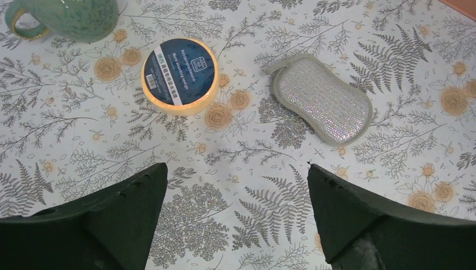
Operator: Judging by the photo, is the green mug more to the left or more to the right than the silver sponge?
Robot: left
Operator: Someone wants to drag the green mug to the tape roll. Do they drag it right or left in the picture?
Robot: right
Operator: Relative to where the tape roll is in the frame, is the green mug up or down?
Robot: up
